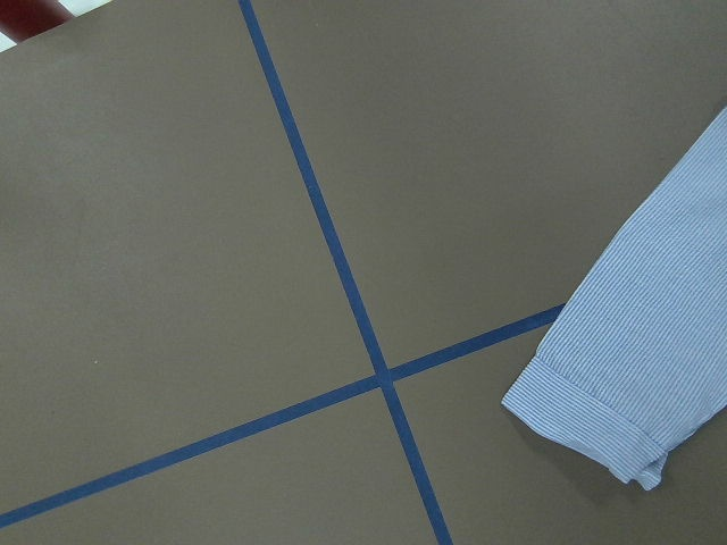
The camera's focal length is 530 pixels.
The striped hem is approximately thirty-seven millimetres in width.
